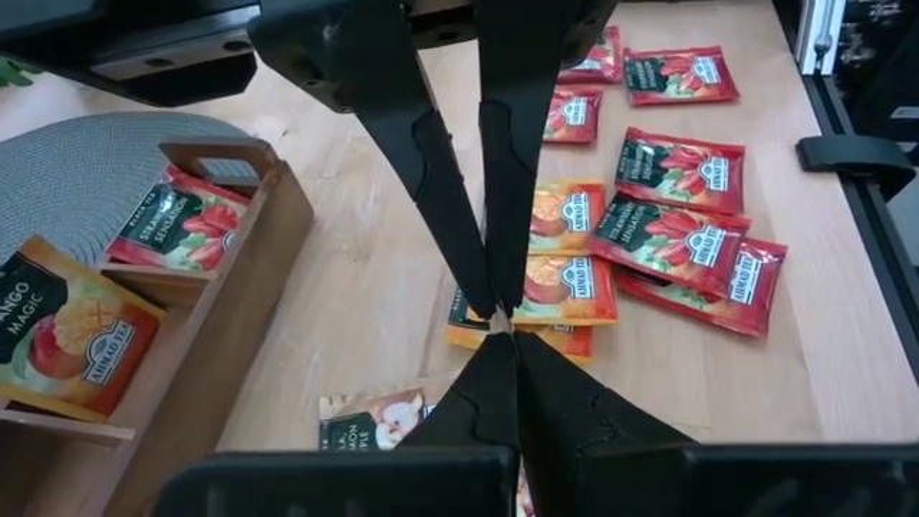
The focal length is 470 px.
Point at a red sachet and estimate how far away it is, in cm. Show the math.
Pixel: (678, 171)
Edges: (618, 161), (742, 181)
Apparent size = √((742 − 618)² + (181 − 161)²) = 126 px
Physical size ≈ 7.4 cm
Depth = focal length × physical size ÷ apparent size = 470 × 7.4 ÷ 126 = 27.6 cm
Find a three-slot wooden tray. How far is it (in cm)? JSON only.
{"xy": [84, 468], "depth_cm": 22.3}
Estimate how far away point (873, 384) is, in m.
0.211
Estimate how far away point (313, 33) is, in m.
0.092
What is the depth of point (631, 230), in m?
0.264
